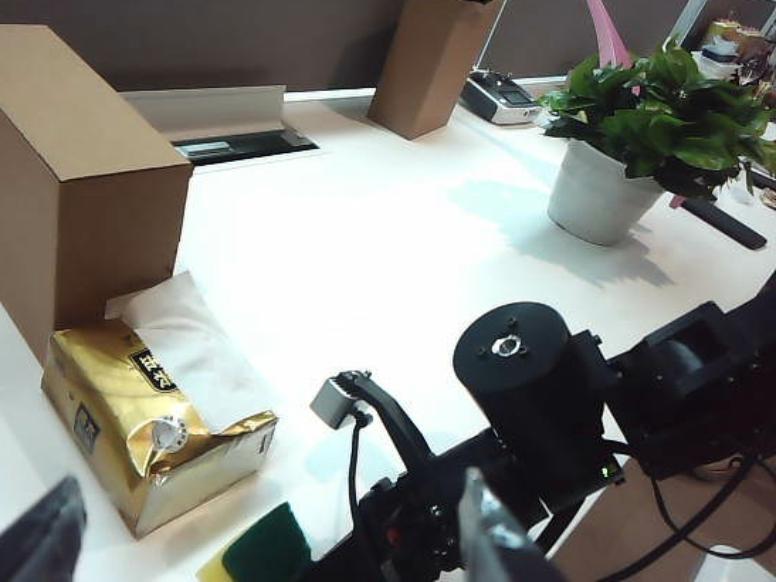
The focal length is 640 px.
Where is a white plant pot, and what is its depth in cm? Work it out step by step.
Location: (597, 205)
Edges: (558, 176), (636, 219)
Apparent size = √((636 - 558)² + (219 - 176)²) = 89 px
Real size ≈ 12.5 cm
Distance from the camera = focal length × real size / apparent size = 640 × 12.5 / 89 = 89.9 cm
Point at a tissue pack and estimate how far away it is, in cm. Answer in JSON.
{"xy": [146, 443], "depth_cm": 38.5}
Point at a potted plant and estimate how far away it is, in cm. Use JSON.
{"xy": [651, 127], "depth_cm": 81.5}
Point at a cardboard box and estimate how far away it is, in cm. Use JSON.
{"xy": [446, 20], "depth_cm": 99.9}
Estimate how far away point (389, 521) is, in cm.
35.3
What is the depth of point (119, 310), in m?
0.461
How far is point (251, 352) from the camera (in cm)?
55.7
